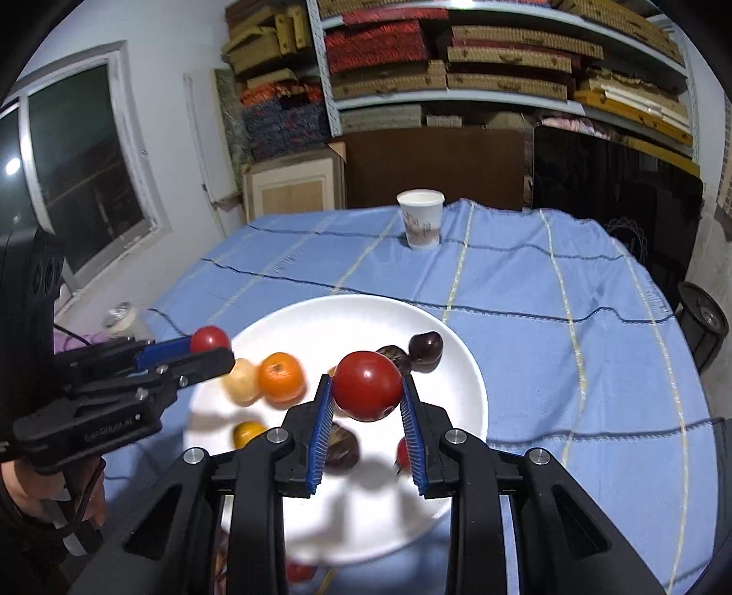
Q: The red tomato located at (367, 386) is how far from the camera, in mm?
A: 108 millimeters
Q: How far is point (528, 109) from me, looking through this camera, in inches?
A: 33.8 inches
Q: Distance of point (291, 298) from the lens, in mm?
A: 393 millimeters
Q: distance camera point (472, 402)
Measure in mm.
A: 199 millimeters
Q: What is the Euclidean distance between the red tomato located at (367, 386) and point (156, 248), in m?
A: 1.482 meters
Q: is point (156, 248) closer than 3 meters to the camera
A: yep
